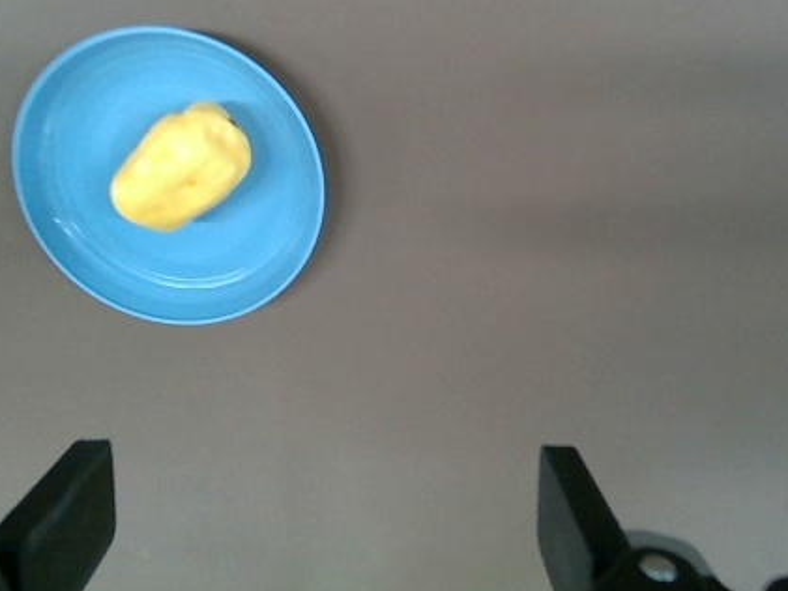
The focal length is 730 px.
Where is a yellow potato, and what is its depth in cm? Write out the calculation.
Location: (191, 159)
Edges: (131, 219), (230, 120)
Span in the image = √((230 − 131)² + (219 − 120)²) = 140 px
Physical span ≈ 8.4 cm
Distance from the camera = focal length × physical span / span in the image = 730 × 8.4 / 140 = 43.8 cm
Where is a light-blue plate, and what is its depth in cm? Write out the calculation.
Location: (208, 272)
Edges: (55, 61), (282, 289)
Span in the image = √((282 − 55)² + (289 − 61)²) = 322 px
Physical span ≈ 19.8 cm
Distance from the camera = focal length × physical span / span in the image = 730 × 19.8 / 322 = 44.9 cm
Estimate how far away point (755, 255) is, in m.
0.474
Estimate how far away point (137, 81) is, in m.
0.453
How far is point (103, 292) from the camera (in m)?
0.493
